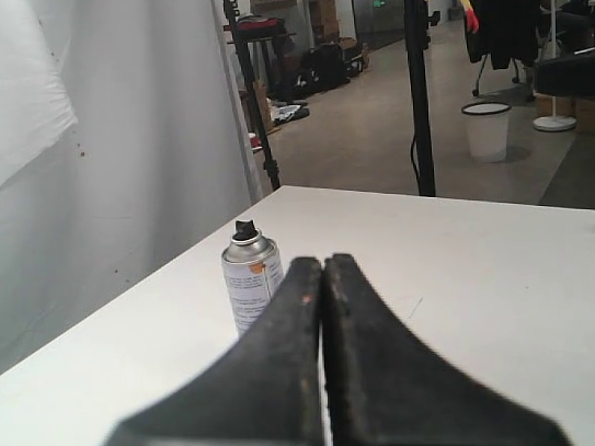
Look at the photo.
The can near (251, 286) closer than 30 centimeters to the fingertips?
No
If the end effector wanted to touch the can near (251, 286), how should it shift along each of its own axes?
Left by 6.7 centimeters, down by 22.2 centimeters, forward by 35.9 centimeters
